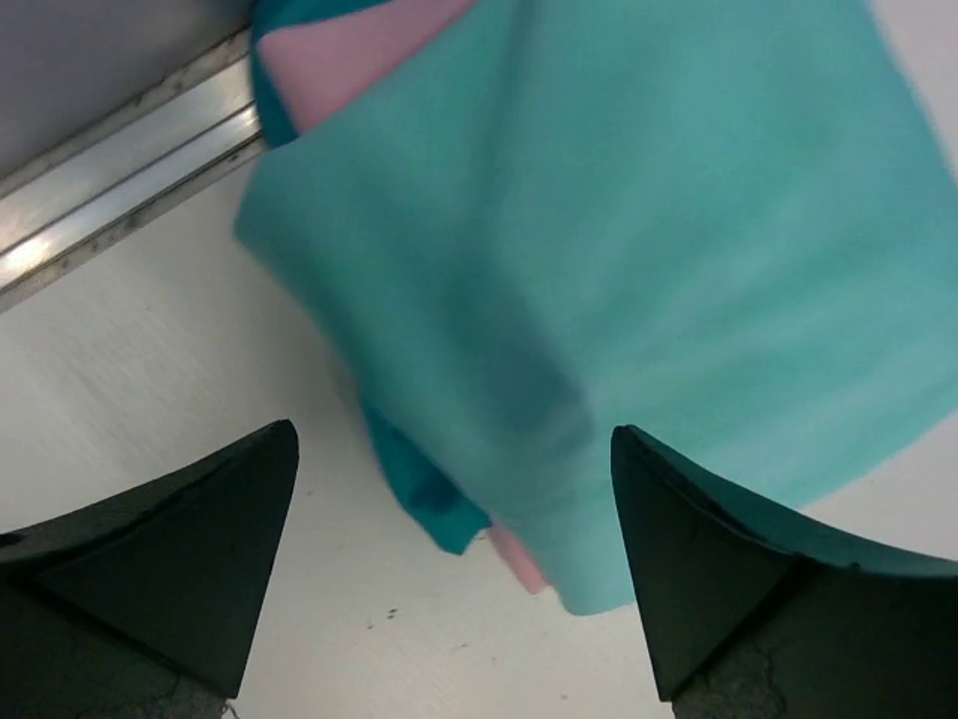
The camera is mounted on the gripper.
Operator: gripper has to go left to reach the pink t-shirt @ (342, 68)?
Robot: yes
Operator: find the forward offset of the metal rail @ (120, 165) from the fingertips along the approach axis
(Unit: meters) Roughly is fine. Reply in plain English.
Robot: Counting only the direction the gripper points, the metal rail @ (120, 165) is ahead of the jaw tips by 0.09 meters.
Operator: How far are you from the turquoise t-shirt @ (421, 501)? Measure from the fingertips. (Unit: meters) Roughly is fine. Reply in plain English.
Robot: The distance from the fingertips to the turquoise t-shirt @ (421, 501) is 0.08 meters.
Operator: How far forward is the mint-teal t-shirt @ (657, 238), measured from the fingertips along where the gripper points? (Unit: meters) Roughly is fine. Reply in plain English.
Robot: Ignoring sideways offset, the mint-teal t-shirt @ (657, 238) is ahead of the fingertips along the approach axis by 0.07 meters.
